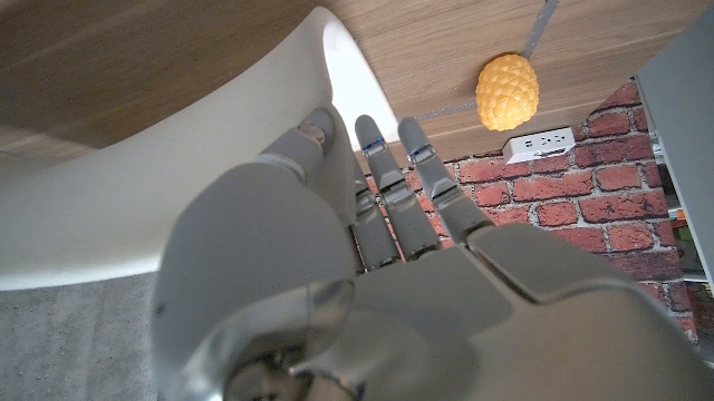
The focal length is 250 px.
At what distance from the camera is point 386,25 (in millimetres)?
324

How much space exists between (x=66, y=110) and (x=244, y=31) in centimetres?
38.1

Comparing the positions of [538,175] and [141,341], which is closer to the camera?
[538,175]

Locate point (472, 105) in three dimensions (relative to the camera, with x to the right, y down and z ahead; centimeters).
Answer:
(24.7, -19.2, 50.6)

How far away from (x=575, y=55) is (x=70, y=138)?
94.9cm

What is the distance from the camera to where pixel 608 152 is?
65.4 cm

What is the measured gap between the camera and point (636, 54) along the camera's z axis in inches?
15.92

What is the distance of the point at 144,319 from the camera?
95.8 cm

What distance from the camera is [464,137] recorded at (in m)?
0.635

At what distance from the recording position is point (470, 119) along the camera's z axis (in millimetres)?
555

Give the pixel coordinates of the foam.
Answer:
[133,212]

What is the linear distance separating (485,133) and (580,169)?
0.957 ft

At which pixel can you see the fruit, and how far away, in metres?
(508,91), 0.365 metres

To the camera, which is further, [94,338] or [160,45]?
[94,338]

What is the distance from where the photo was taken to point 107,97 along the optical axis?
0.410m

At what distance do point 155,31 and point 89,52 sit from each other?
0.108 metres

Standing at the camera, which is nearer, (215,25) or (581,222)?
(215,25)

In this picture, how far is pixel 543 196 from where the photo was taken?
67.9cm

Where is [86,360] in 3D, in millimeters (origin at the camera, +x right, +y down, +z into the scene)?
(-837, 445, 786)
